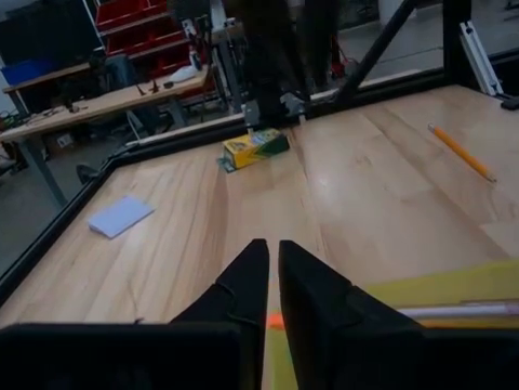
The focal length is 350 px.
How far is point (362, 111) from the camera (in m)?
0.678
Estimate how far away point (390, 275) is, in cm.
29.9
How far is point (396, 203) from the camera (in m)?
0.389
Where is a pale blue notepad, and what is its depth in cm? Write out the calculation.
Location: (110, 221)
Edges: (95, 230), (143, 203)
Size in the image = sqrt((143 - 95)**2 + (230 - 203)**2) = 55 px
Real size ~ 8.2 cm
Depth = focal length * real size / size in the image = 350 * 8.2 / 55 = 52.2 cm
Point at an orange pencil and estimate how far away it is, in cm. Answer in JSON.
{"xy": [440, 133], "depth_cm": 50.0}
